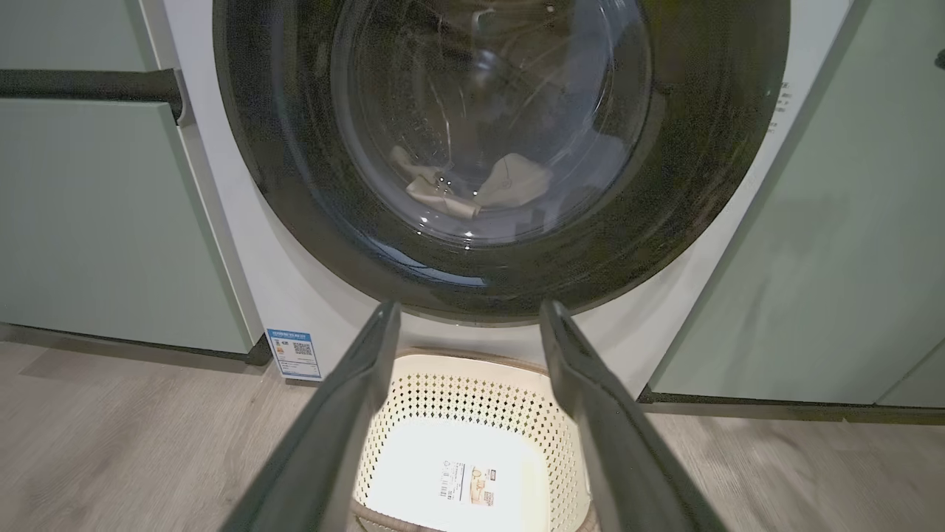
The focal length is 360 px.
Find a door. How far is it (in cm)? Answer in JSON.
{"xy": [469, 310], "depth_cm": 43.3}
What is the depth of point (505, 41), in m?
0.330
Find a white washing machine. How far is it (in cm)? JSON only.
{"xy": [310, 295], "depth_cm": 48.4}
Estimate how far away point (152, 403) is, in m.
0.593
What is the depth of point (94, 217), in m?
0.432
